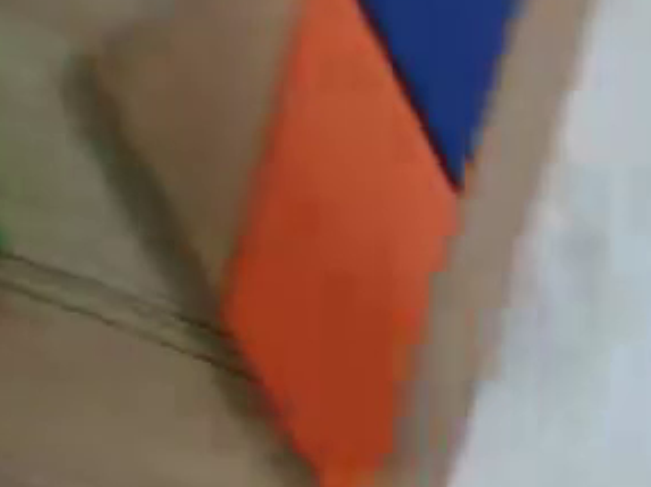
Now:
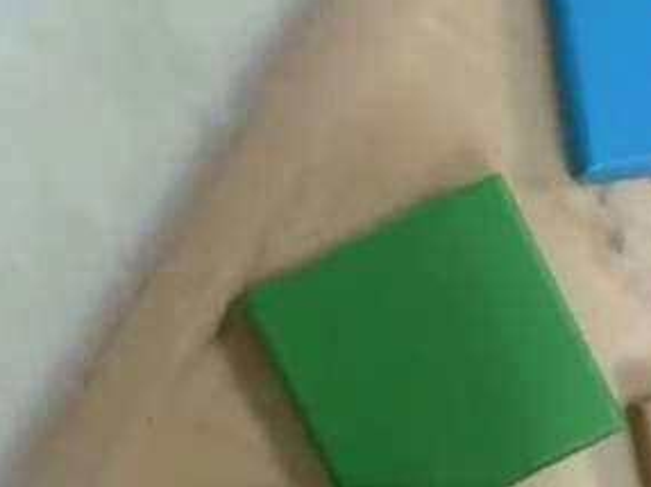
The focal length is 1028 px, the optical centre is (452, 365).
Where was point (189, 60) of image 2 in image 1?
out of view
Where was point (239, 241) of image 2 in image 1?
out of view
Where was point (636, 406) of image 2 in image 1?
[80, 46]
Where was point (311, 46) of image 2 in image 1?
out of view
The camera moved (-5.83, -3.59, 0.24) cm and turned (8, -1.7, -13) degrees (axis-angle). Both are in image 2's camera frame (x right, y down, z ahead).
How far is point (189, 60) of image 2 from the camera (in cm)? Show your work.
In image 1: out of view, so can't triangulate
Depth ≈ 13.6 cm
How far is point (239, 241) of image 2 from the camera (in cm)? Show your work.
In image 1: out of view, so can't triangulate
Depth ≈ 13.3 cm
